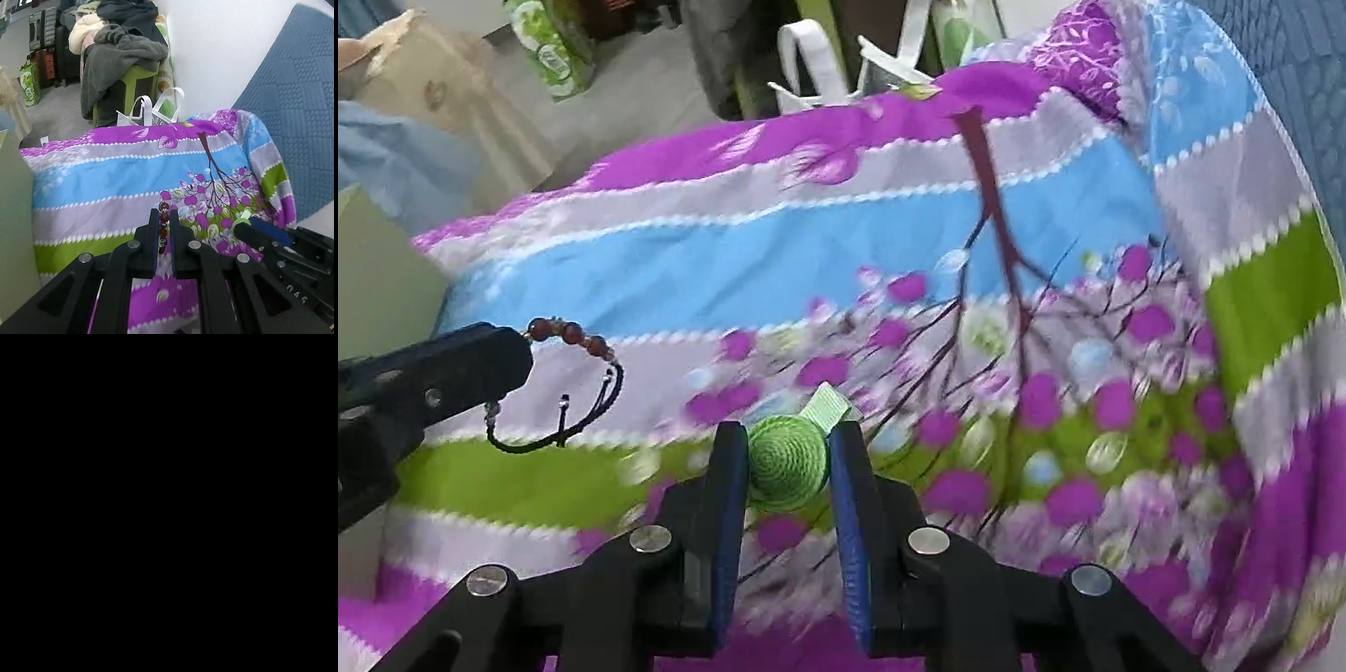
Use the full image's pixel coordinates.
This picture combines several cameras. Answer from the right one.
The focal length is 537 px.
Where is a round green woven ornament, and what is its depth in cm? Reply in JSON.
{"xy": [787, 457], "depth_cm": 11.8}
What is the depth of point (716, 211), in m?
0.304
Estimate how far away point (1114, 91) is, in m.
0.255
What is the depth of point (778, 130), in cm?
32.5
